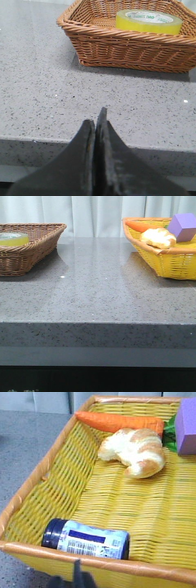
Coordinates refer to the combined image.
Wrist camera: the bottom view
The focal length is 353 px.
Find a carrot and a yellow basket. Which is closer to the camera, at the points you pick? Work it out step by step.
Carrot: at (118, 420), depth: about 53.3 cm
Yellow basket: at (153, 514), depth: about 42.4 cm
Compare the depths: 42.4 < 53.3
Closer: yellow basket
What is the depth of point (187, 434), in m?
0.485
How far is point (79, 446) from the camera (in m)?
0.518
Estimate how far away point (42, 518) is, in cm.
39.4
